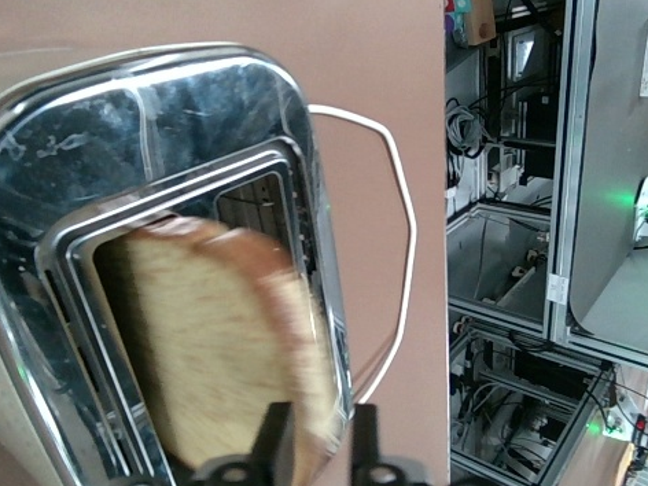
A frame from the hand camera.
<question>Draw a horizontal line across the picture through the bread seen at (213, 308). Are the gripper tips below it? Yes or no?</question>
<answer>Yes.</answer>
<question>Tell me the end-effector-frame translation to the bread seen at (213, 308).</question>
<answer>Left by 4.1 centimetres, up by 3.4 centimetres, forward by 2.7 centimetres.</answer>
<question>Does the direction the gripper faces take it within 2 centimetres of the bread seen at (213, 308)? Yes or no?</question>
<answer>No.</answer>
